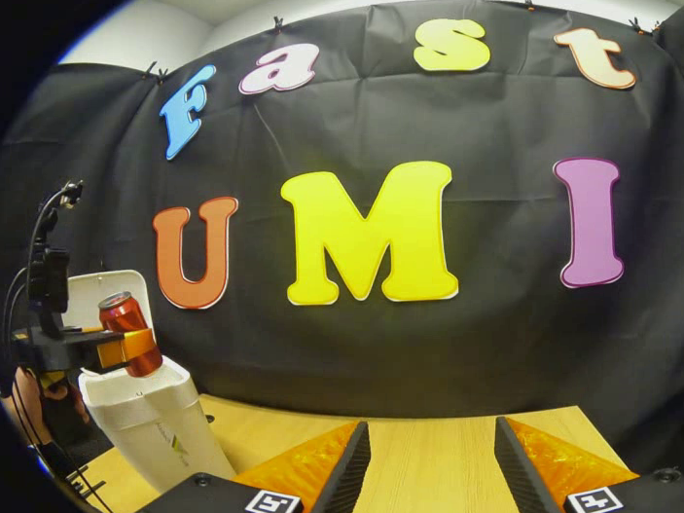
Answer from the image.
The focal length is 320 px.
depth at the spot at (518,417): 53.1 centimetres
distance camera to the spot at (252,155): 73.8 centimetres
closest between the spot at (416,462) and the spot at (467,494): the spot at (467,494)
